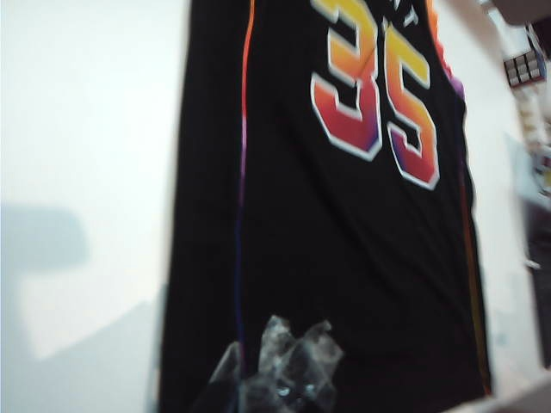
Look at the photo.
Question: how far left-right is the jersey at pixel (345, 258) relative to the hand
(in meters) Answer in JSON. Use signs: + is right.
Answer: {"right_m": 0.055}

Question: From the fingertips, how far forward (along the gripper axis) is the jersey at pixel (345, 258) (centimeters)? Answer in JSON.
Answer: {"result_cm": 17.4}

